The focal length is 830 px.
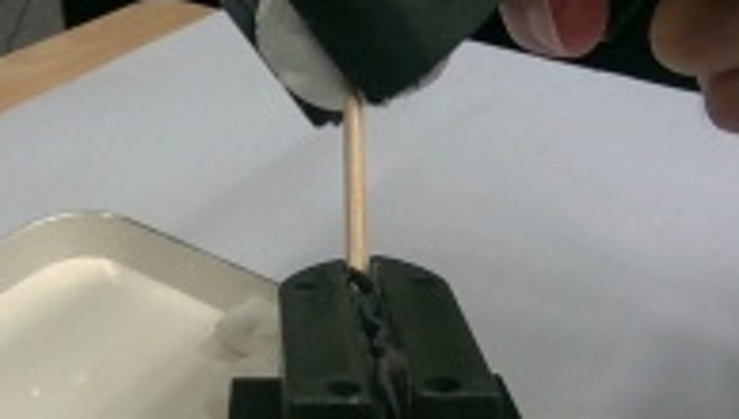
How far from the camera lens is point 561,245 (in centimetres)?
37.2

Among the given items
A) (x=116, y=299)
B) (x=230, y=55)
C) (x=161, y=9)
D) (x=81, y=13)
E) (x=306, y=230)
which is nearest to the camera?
(x=116, y=299)

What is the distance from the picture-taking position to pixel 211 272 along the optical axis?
30.6 centimetres

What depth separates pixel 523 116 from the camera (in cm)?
48.1

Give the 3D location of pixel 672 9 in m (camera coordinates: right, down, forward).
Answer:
(0.062, -0.041, 0.186)

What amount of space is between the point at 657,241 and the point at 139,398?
0.240 metres

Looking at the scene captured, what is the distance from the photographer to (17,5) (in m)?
2.316

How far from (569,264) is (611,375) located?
0.068 m

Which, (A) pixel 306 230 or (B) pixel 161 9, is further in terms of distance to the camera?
(B) pixel 161 9

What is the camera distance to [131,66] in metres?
0.495

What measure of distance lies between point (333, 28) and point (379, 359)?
0.045 m

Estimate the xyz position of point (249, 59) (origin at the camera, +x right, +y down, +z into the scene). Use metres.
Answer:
(-0.075, -0.092, 0.518)

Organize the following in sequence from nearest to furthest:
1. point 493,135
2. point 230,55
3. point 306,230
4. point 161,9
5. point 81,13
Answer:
point 306,230, point 493,135, point 230,55, point 161,9, point 81,13

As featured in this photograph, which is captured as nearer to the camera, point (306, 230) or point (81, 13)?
point (306, 230)

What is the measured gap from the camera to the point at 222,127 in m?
0.439

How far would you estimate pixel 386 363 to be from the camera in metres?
0.087

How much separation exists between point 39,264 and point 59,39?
30.4 cm

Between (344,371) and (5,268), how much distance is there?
26.1 cm

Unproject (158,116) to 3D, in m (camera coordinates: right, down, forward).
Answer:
(-0.114, -0.050, 0.444)

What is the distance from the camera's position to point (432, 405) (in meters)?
0.077

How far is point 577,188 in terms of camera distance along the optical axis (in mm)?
417

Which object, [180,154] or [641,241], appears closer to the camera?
[641,241]

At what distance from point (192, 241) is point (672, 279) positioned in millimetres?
202
